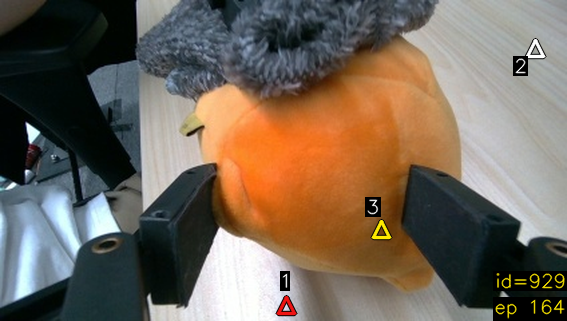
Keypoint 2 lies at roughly 22.2 cm from the camera.
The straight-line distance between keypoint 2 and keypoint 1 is 26.1 cm.
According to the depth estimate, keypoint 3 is 9.3 cm from the camera.
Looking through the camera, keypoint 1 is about 15.8 cm away.
